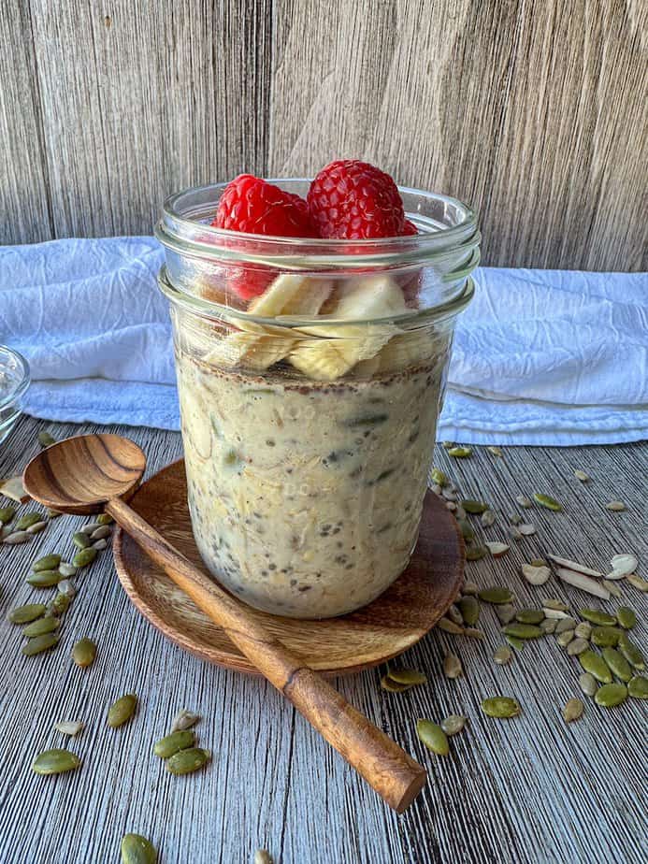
<question>teleop here, will the fresh raspberry at 261,220 fit between the pads at 5 centimeters open? Format: JSON</question>
<answer>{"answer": true}</answer>
<question>Whats the length of the glass mason jar
(Unit: centimeters) Format: JSON</question>
<answer>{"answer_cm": 10.2}</answer>
<question>I'm curious how long the mason jar rim at 312,248 is. (Unit: centimeters) Format: JSON</question>
<answer>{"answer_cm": 7.1}</answer>
<question>How much length does the wooden plate have (centimeters)? Format: JSON</question>
<answer>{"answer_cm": 8.5}</answer>
<question>Could you estimate how far the glass mason jar is from the camera (centimeters)? Format: JSON</question>
<answer>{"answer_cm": 24.0}</answer>
<question>closer to camera: the wooden spoon or the spoon bowl at 85,472? Format: JSON</question>
<answer>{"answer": "wooden spoon"}</answer>
